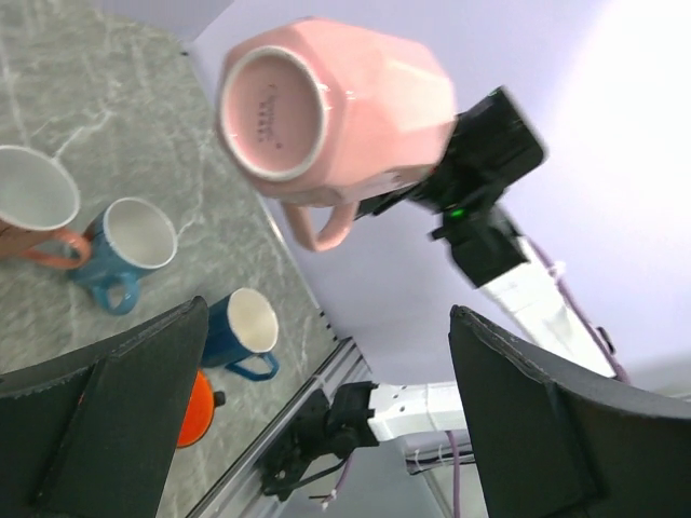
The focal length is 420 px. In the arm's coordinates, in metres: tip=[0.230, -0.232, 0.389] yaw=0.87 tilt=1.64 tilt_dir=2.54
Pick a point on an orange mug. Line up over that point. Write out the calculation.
Orange mug: pixel (39, 193)
Going straight down, the gripper lands: left of the image
Error right in the image ≈ -0.081 m, ignoring height (the point only appears right of the landing spot because of the viewpoint)
Error up in the image ≈ 0.230 m
Image right, in the arm's axes = (cos(yaw), sin(yaw)) = (cos(0.87), sin(0.87)) = (0.645, 0.764)
Image up, in the arm's axes = (-sin(yaw), cos(yaw)) = (-0.764, 0.645)
Move = error right × image right + error up × image up = -0.081 × (0.645, 0.764) + 0.230 × (-0.764, 0.645) = (-0.228, 0.086) m
Goal = tip + move = (0.230, -0.232) + (-0.228, 0.086) = (0.002, -0.146) m
Length of the move = √((-0.228)² + 0.086²) = 0.244 m
Lined up before moving (within 0.02 m)? 0.244 ≥ 0.02, so no
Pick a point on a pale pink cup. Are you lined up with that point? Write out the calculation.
Pale pink cup: pixel (337, 112)
Going straight down, the gripper lands: left of the image
Error right in the image ≈ -0.040 m, ignoring height (the point only appears right of the landing spot because of the viewpoint)
Error up in the image ≈ 0.045 m
Image right, in the arm's axes = (cos(yaw), sin(yaw)) = (cos(0.87), sin(0.87)) = (0.645, 0.764)
Image up, in the arm's axes = (-sin(yaw), cos(yaw)) = (-0.764, 0.645)
Move = error right × image right + error up × image up = -0.040 × (0.645, 0.764) + 0.045 × (-0.764, 0.645) = (-0.060, -0.002) m
Goal = tip + move = (0.230, -0.232) + (-0.060, -0.002) = (0.170, -0.234) m
Length of the move = √((-0.060)² + (-0.002)²) = 0.060 m
Lined up (within 0.02 m)? 0.060 ≥ 0.02, so no
